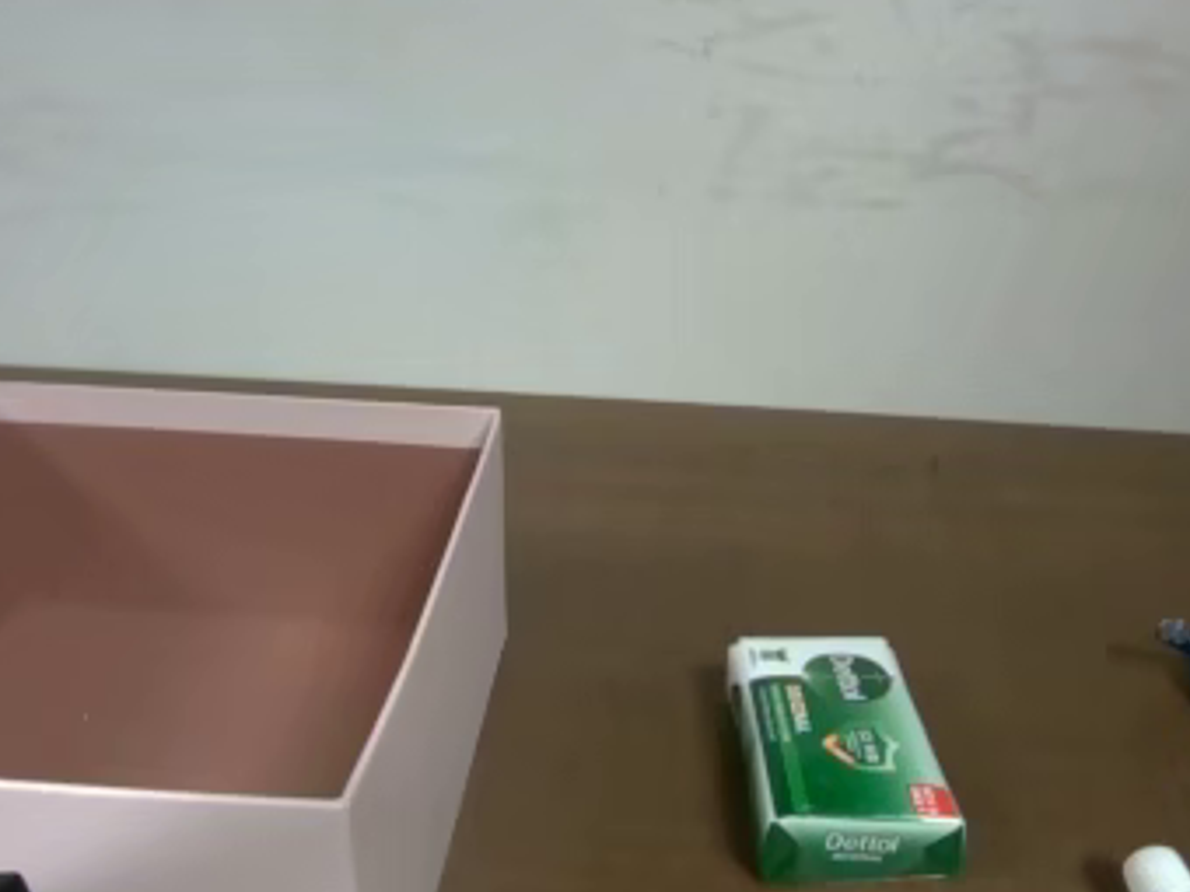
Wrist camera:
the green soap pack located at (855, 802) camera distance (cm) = 31.5
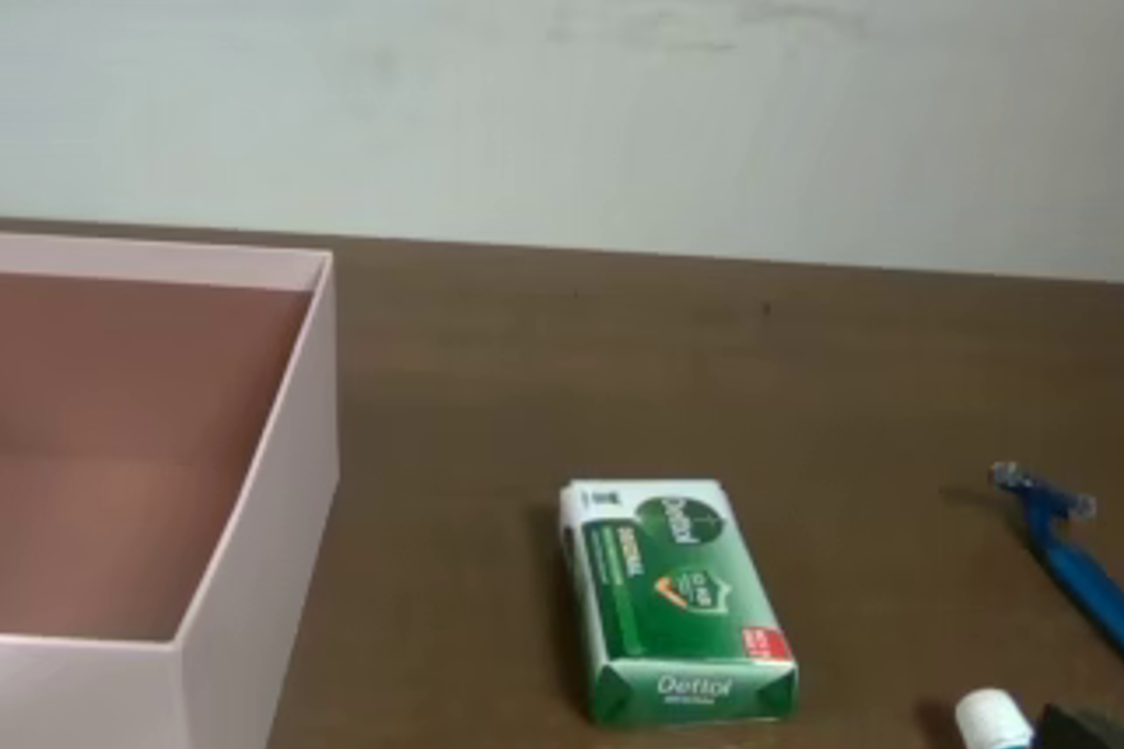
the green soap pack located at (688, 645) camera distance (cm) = 31.5
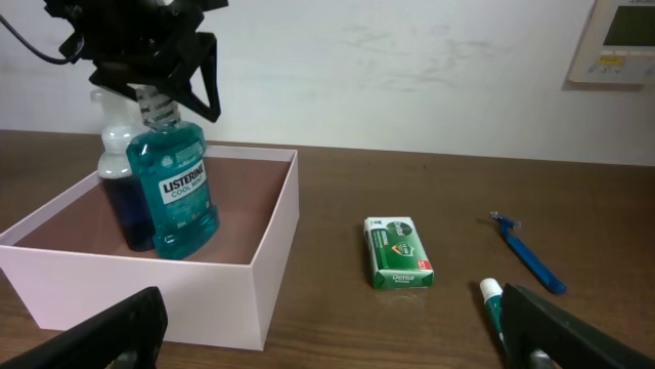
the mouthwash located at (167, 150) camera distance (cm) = 29.6
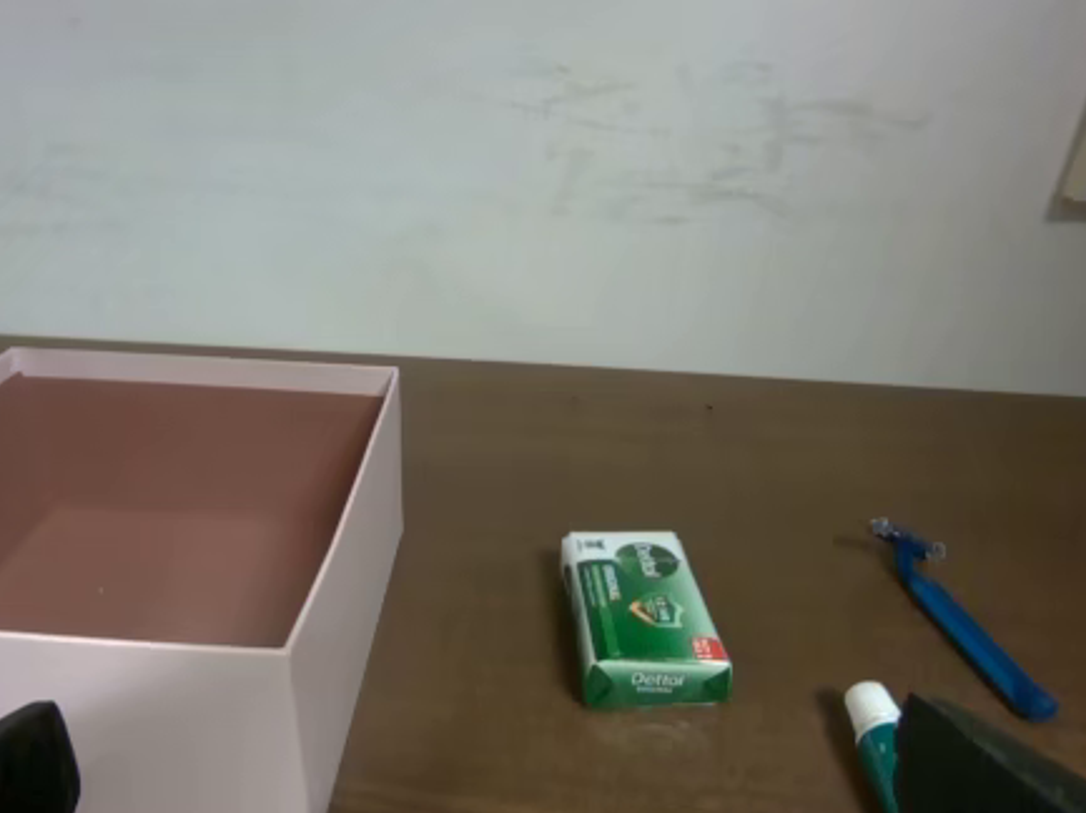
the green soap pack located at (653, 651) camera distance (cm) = 31.5
